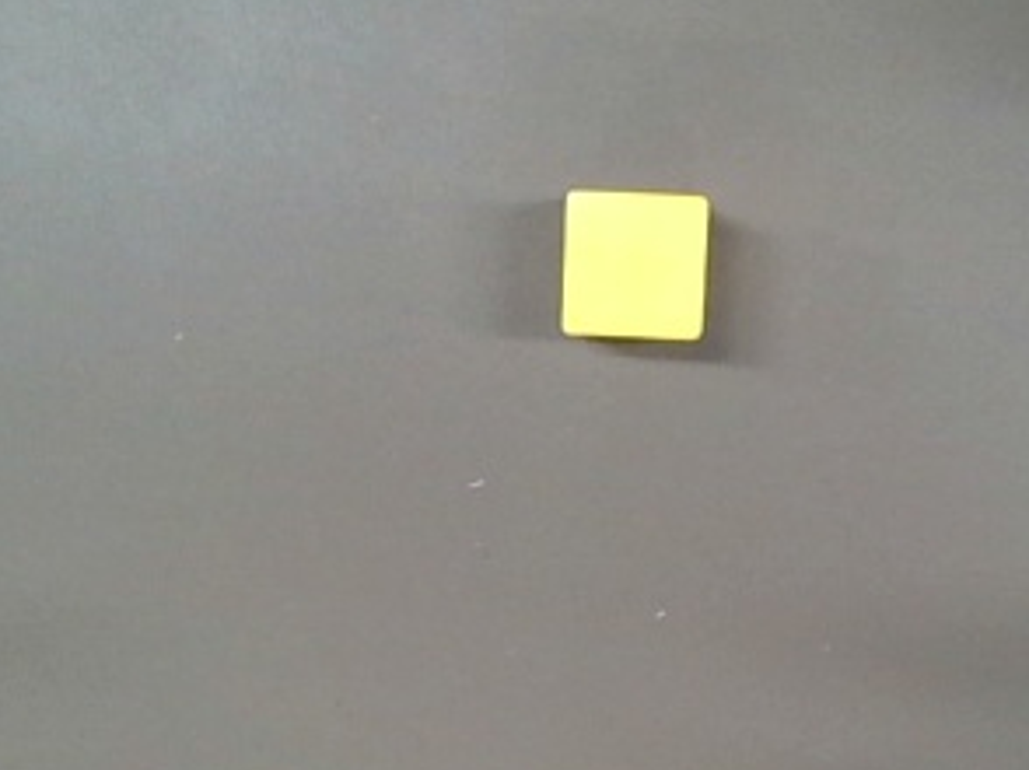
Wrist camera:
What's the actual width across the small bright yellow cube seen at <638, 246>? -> 4.9cm.
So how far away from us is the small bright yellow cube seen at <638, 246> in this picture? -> 47.1cm.
